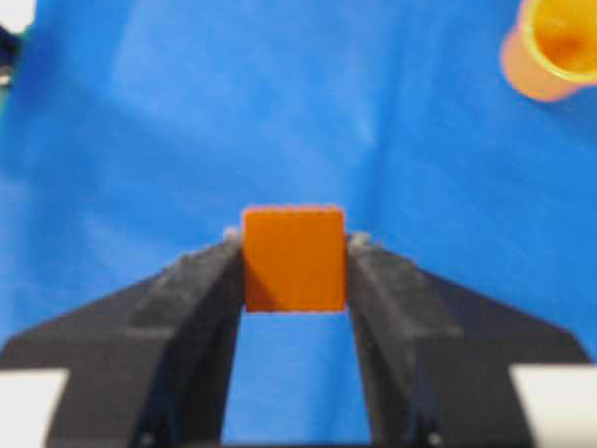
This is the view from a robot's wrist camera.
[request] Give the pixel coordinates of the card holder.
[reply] no card holder in view
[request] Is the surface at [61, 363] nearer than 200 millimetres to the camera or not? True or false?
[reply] true
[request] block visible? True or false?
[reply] true
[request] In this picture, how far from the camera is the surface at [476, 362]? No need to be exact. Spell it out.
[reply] seventy-nine millimetres
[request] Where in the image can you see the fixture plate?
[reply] not found
